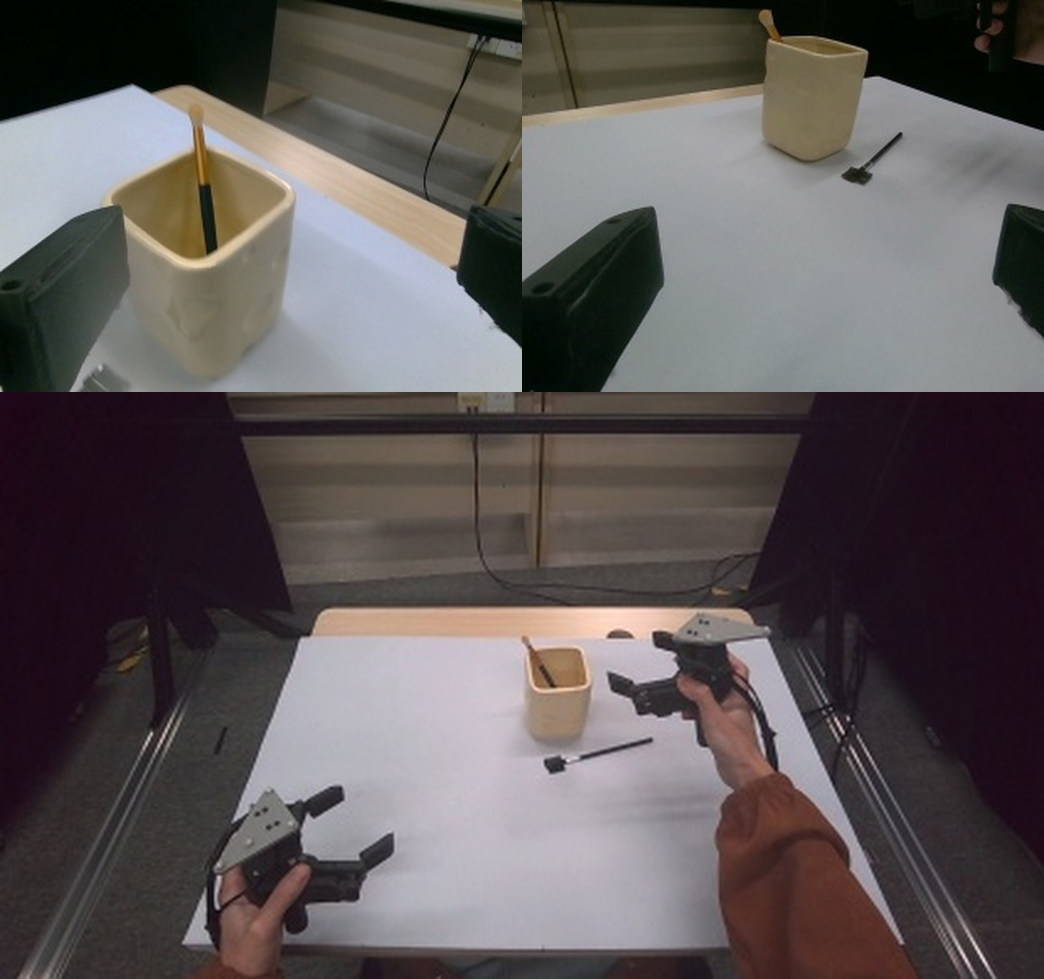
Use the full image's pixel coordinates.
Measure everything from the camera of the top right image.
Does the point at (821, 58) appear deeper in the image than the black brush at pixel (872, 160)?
Nope.
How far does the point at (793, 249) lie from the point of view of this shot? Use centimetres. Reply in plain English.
The depth of the point at (793, 249) is 25.9 cm.
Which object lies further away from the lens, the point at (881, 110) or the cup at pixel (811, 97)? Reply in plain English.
From the camera's viewpoint, the farther of the point at (881, 110) and the cup at pixel (811, 97) is the point at (881, 110).
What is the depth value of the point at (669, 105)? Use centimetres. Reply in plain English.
Relative to the camera, the point at (669, 105) sits at a depth of 53.2 cm.
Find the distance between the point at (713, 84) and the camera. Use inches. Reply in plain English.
Looking through the camera, the point at (713, 84) is about 70.7 in away.
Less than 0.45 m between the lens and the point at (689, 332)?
Yep.
